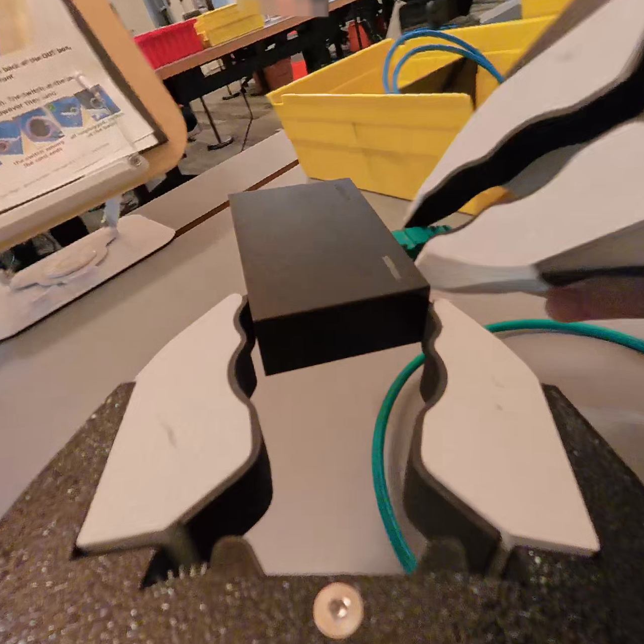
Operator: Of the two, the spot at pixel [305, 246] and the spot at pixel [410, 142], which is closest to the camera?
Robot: The spot at pixel [305, 246].
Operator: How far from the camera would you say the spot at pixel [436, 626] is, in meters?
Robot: Roughly 0.046 m.
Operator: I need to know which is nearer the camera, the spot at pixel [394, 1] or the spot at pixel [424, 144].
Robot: The spot at pixel [424, 144].
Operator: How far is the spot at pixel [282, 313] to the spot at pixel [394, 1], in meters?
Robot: Roughly 3.937 m.
